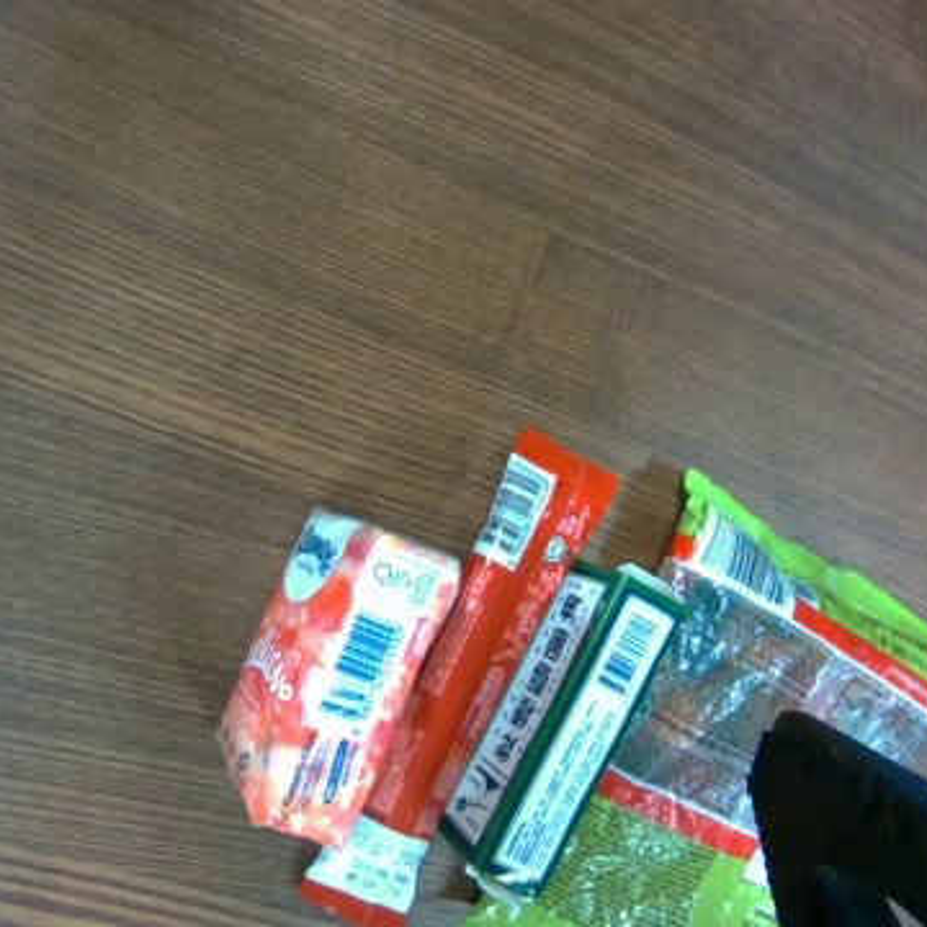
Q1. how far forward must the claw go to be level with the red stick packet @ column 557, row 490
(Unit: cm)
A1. It's 15.3 centimeters.

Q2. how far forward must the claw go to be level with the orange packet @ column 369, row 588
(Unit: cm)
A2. It's 8.9 centimeters.

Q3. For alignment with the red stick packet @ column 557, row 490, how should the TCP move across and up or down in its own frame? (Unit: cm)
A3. It's 6.5 centimeters right and 4.6 centimeters down in the gripper's frame.

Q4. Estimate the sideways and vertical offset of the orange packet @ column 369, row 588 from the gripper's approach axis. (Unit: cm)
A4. The in-plane displacement from the gripper axis to the orange packet @ column 369, row 588 amounts to 0.6 centimeters right and 3.7 centimeters down.

